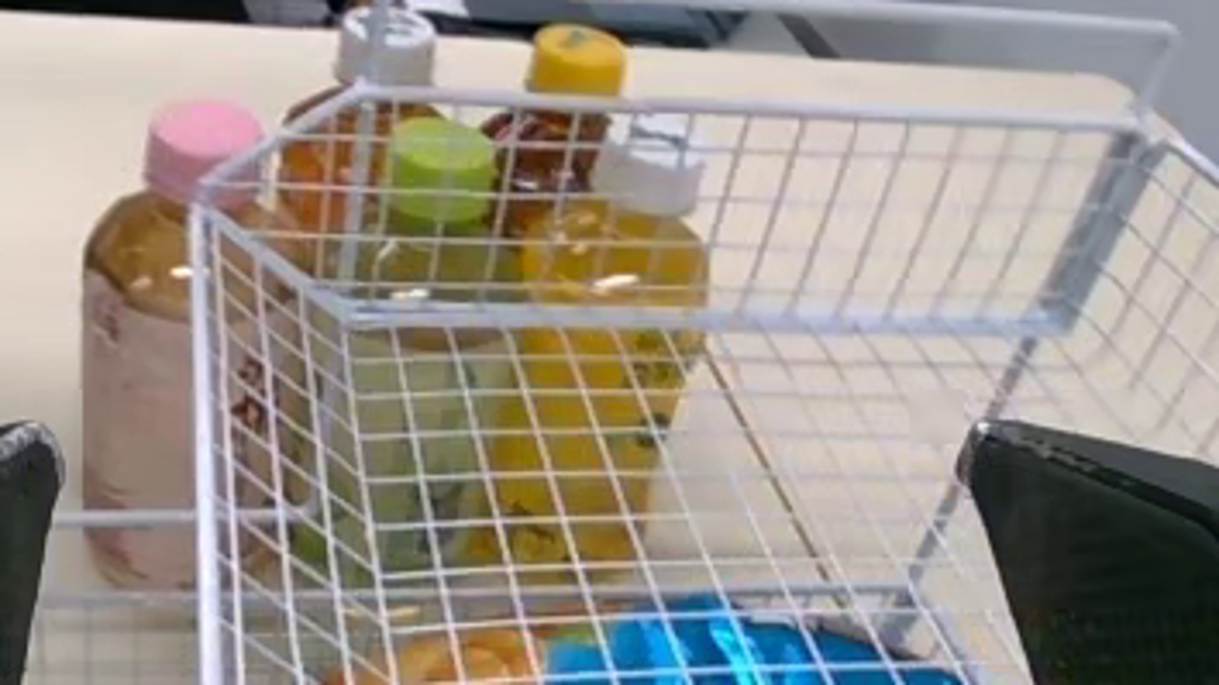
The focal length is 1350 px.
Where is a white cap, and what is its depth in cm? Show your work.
Pixel: (645, 170)
Edges: (597, 165), (704, 165)
Size in pixels = 704 − 597 = 107 px
Actual size ≈ 2.9 cm
Depth = focal length × actual size ÷ size in pixels = 1350 × 2.9 ÷ 107 = 36.6 cm
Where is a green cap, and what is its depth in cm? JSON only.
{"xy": [439, 160], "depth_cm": 34.2}
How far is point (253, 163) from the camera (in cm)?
28.0
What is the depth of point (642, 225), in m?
0.366
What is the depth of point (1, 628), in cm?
8.8
